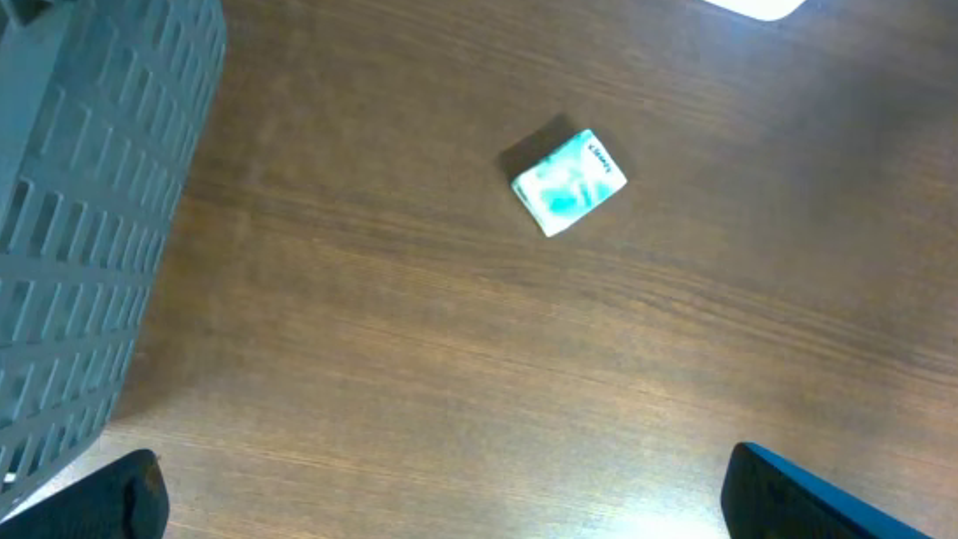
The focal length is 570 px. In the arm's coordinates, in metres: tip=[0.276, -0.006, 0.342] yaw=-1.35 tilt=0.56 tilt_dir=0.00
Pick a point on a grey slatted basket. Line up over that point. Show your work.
Grey slatted basket: at (9, 366)
Spot straight below the gripper: (385, 358)
Gap right in the image ≈ -0.163 m
Gap up in the image ≈ 0.006 m
Image right, in the arm's axes = (cos(yaw), sin(yaw)) = (cos(-1.35), sin(-1.35)) = (0.219, -0.976)
Image up, in the arm's axes = (-sin(yaw), cos(yaw)) = (0.976, 0.219)
Move = gap right * image right + gap up * image up = -0.163 * (0.219, -0.976) + 0.006 * (0.976, 0.219) = (-0.030, 0.160) m
Goal = tip + move = (0.276, -0.006) + (-0.030, 0.160) = (0.246, 0.154) m
Length of the move = sqrt((-0.030)^2 + 0.160^2) = 0.163 m
Lined up before moving (within 0.02 m)? 0.163 >= 0.02, so no
